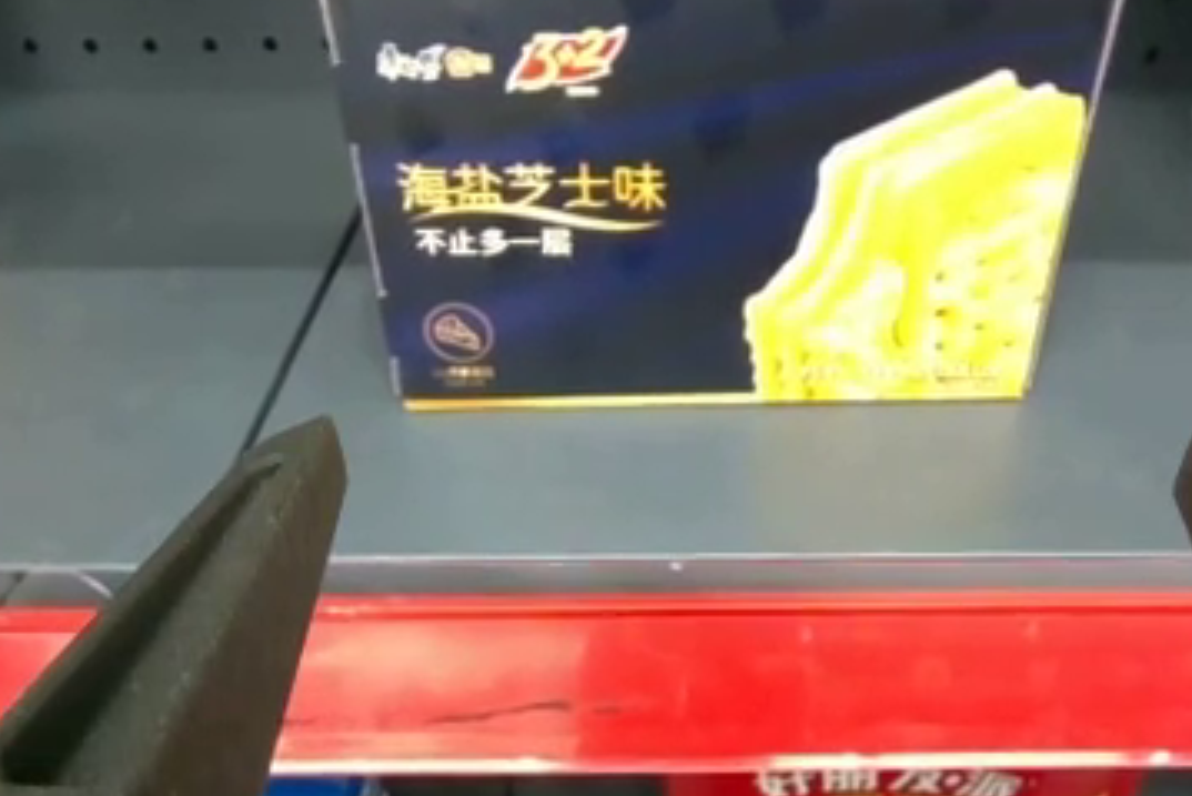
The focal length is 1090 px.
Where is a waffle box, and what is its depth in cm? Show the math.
Location: (720, 138)
Opposite edges: (357, 173), (1079, 162)
Apparent size = √((1079 − 357)² + (173 − 162)²) = 722 px
Real size ≈ 20.4 cm
Depth = focal length × real size ÷ apparent size = 1090 × 20.4 ÷ 722 = 30.8 cm
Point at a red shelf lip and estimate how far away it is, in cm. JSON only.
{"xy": [1077, 677], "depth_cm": 29.4}
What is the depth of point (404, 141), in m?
0.300
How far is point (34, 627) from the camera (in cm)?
27.2
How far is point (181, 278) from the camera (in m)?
0.392
